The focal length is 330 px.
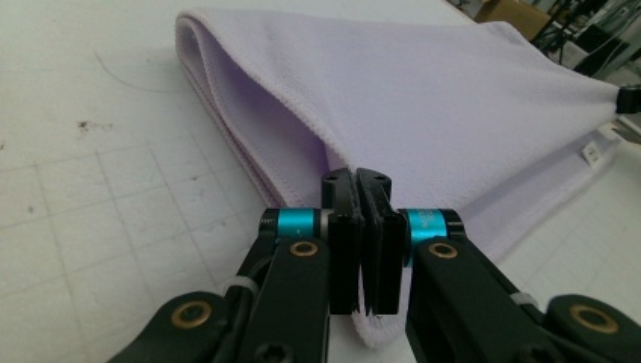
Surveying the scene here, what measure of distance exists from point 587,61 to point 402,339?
3.362 metres

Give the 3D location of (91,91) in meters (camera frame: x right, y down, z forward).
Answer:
(-0.108, -0.042, 0.153)

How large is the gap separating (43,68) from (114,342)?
0.437 ft

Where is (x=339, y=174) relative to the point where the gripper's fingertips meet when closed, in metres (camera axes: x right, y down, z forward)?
(-0.004, -0.010, -0.011)

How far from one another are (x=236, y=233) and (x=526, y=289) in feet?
0.494

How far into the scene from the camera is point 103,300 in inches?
4.01

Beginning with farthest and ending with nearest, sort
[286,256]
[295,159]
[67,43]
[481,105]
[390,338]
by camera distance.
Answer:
[481,105], [67,43], [295,159], [390,338], [286,256]

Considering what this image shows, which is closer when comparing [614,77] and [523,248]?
[523,248]

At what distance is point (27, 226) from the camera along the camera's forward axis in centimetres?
10.8

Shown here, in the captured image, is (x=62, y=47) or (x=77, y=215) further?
(x=62, y=47)

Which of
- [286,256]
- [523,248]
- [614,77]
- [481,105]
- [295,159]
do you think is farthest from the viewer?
[614,77]

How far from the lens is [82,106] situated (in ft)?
0.477

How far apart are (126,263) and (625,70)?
13.154 feet

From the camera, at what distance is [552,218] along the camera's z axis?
0.221 m

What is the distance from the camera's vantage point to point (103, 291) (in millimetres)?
103

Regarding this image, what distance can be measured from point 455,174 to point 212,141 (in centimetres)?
12.6

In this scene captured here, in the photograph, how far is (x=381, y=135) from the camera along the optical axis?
0.578ft

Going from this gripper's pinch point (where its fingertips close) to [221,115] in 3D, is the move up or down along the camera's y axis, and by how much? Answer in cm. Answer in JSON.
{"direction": "up", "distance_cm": 3.8}

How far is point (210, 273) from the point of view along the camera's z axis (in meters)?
0.119

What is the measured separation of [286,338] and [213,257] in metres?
0.082

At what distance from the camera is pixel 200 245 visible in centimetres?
12.4

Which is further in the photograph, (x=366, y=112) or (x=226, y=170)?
(x=366, y=112)

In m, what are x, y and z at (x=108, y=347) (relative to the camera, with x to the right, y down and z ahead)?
(-0.062, 0.048, 0.095)

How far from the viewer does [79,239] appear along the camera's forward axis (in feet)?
0.363

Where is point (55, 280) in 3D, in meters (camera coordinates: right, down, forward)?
(-0.082, 0.031, 0.101)

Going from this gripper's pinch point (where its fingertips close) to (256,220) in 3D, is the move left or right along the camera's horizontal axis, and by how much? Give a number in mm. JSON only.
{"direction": "left", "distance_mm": 37}

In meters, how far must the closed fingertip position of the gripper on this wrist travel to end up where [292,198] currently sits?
0.025
